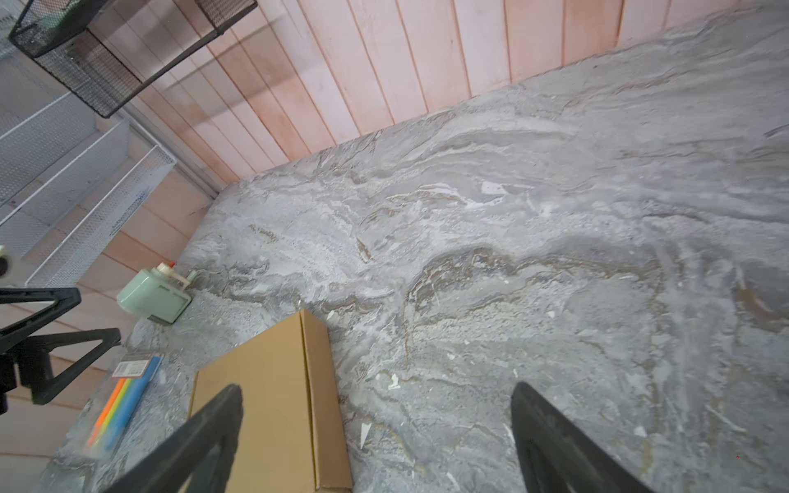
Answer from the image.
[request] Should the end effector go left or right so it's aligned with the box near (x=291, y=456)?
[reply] left
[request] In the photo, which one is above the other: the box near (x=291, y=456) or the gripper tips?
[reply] the gripper tips
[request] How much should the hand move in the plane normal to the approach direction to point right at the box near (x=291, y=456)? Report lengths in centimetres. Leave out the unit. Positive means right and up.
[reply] -6.5, -15.7
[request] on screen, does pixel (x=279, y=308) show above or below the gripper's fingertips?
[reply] above
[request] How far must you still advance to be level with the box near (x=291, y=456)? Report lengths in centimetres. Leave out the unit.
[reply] 6.5
